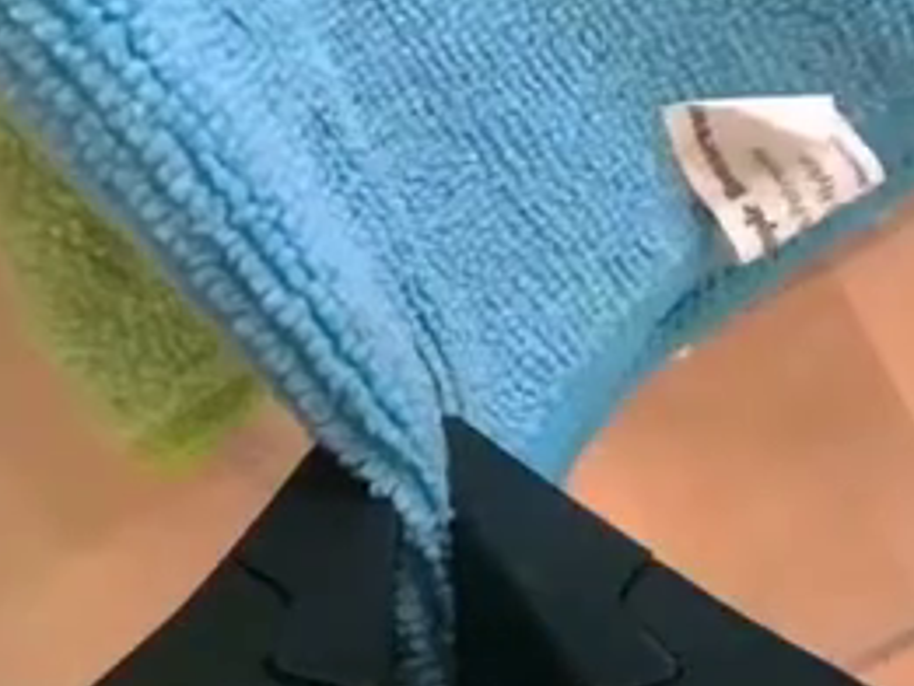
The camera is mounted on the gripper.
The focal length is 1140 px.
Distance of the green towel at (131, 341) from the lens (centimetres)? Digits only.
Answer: 16.9
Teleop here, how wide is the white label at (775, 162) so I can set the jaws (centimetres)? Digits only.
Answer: 2.3
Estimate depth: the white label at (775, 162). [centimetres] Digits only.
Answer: 16.0
